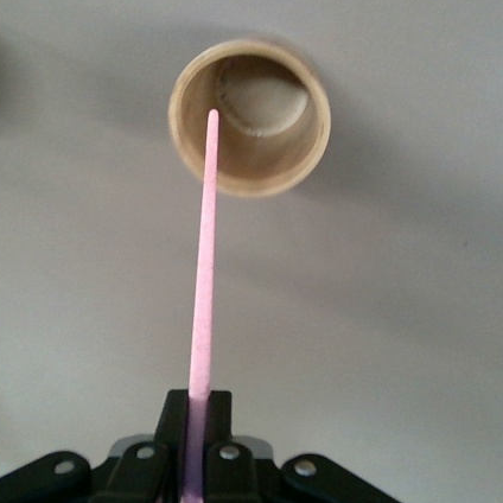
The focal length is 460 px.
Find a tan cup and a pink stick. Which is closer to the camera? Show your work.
Tan cup: at (267, 93), depth ≈ 33.4 cm
Pink stick: at (193, 472), depth ≈ 13.5 cm
Depths: 13.5 < 33.4
Closer to the camera: pink stick
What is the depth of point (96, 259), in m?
0.432
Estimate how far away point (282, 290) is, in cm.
42.7
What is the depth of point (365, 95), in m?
0.342
